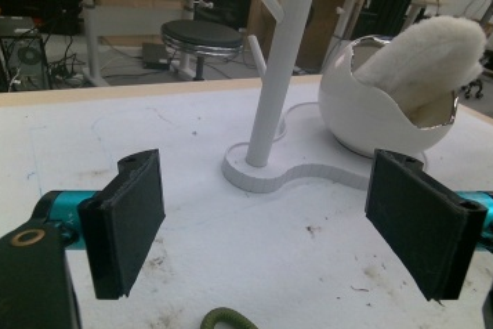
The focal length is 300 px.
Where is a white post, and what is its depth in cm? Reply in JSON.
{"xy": [289, 33], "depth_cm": 20.2}
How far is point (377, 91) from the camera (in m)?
0.255
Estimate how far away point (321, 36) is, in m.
2.345
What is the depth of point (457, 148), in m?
0.426
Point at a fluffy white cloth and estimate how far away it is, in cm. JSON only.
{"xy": [427, 64], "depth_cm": 24.6}
